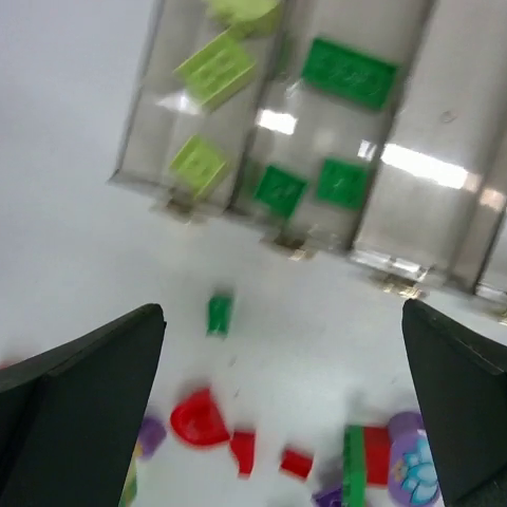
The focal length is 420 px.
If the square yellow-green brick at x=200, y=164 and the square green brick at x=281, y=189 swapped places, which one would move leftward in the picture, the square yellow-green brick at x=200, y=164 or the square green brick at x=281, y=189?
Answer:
the square green brick
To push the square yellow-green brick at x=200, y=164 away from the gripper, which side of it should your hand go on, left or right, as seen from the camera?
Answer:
right
